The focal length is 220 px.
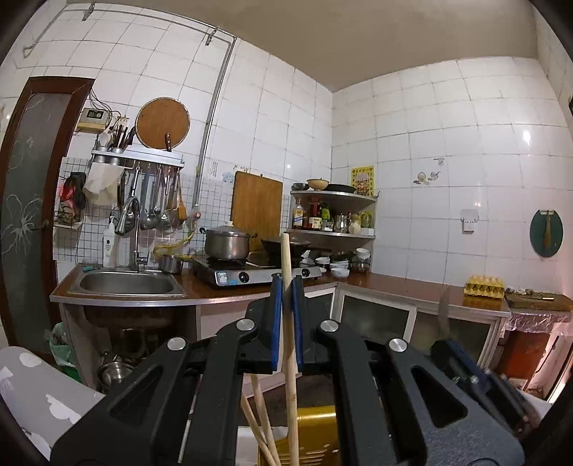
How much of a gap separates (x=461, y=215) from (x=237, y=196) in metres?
1.649

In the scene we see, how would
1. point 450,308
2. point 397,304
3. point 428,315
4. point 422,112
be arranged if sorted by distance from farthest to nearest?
point 422,112 → point 397,304 → point 428,315 → point 450,308

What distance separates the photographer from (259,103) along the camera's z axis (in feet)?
5.293

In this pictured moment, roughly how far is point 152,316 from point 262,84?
186.1cm

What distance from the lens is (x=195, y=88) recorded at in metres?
1.245

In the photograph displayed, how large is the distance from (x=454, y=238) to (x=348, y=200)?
942 mm

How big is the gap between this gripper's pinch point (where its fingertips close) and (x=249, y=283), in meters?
0.932

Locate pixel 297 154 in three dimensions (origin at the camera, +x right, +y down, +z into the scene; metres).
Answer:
(0.095, -0.657, 1.908)

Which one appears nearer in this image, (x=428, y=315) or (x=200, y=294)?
(x=200, y=294)

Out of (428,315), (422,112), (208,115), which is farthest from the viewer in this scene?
(422,112)

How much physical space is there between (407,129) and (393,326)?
1.579 meters

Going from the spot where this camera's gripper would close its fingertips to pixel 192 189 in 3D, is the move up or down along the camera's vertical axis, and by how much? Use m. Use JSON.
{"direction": "up", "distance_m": 0.280}

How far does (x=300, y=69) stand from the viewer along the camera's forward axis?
188.0 cm

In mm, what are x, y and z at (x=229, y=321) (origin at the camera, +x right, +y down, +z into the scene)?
(-261, 422, 923)

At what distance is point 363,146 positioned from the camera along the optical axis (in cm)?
194.2

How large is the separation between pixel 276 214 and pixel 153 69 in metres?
1.473

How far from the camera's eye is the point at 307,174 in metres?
2.000

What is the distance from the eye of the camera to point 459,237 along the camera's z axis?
1.250 metres

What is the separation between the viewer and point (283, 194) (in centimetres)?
181.0

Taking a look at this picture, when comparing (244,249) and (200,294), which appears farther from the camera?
(244,249)

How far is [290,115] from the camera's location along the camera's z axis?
1847mm

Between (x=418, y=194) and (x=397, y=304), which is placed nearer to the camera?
(x=397, y=304)

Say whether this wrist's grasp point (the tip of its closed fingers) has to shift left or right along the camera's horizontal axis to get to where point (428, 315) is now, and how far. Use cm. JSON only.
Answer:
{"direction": "right", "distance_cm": 75.3}

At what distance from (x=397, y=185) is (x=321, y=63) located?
1.409m

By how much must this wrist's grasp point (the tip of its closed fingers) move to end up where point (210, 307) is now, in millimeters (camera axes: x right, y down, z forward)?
(-322, 300, 728)

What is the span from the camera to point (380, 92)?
177.6 centimetres

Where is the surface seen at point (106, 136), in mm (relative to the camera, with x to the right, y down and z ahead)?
(-1026, -524, 862)
